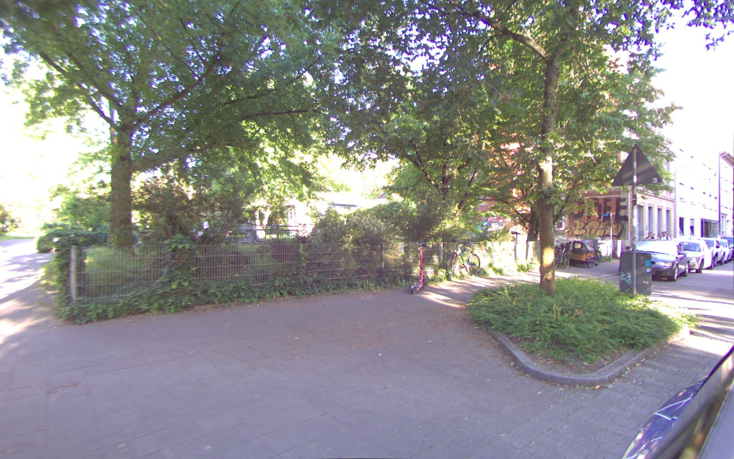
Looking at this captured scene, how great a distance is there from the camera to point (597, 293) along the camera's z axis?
7.03 metres

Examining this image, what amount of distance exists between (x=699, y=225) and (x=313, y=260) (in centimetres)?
4033

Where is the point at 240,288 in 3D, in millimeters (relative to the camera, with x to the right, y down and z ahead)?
(-2448, 1221, 7623)

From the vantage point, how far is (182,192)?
758 centimetres

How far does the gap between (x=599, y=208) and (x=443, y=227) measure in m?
16.1

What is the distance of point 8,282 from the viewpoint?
9.71 metres

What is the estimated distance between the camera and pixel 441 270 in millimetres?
11613

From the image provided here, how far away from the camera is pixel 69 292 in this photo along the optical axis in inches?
252

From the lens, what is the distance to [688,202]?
31.4m

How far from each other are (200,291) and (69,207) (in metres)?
2.54

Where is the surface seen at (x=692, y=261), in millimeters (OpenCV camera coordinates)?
(13671, 1428, 15695)

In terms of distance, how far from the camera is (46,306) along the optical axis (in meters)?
6.90

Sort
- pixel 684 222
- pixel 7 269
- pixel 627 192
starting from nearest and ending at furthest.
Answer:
1. pixel 7 269
2. pixel 627 192
3. pixel 684 222

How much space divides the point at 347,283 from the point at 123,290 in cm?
464

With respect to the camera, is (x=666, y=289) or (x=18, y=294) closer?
(x=18, y=294)

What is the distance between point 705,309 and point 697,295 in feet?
7.55

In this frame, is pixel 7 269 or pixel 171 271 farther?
pixel 7 269

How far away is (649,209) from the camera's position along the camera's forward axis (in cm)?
2443

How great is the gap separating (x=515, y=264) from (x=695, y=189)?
30.4 metres

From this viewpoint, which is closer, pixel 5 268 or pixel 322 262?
pixel 322 262

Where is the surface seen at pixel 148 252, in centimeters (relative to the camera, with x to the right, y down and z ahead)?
(-441, 54, 784)

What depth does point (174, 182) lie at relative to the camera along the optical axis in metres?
6.96

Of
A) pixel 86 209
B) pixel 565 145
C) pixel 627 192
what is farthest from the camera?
pixel 627 192
